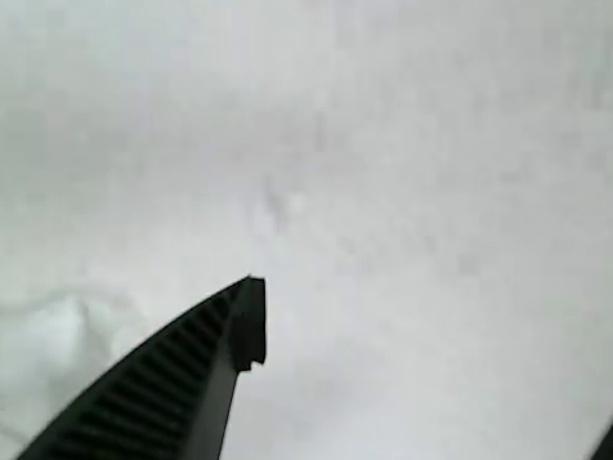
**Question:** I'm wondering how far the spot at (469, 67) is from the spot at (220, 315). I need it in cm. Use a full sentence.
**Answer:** As the crow flies, the spot at (220, 315) to the spot at (469, 67) is 11.1 cm.

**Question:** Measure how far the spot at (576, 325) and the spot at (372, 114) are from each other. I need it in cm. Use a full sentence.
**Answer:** From the spot at (576, 325) to the spot at (372, 114) it is 10.0 cm.

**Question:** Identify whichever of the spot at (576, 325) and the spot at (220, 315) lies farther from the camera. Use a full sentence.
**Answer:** Comparing how far the spot at (576, 325) and the spot at (220, 315) are from the camera, the farther is the spot at (576, 325).

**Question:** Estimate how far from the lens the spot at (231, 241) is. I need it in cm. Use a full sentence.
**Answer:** Relative to the camera, the spot at (231, 241) sits at a depth of 19.2 cm.

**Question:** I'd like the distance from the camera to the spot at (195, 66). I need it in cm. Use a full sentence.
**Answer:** The estimated depth of the spot at (195, 66) from the camera is 17.7 cm.

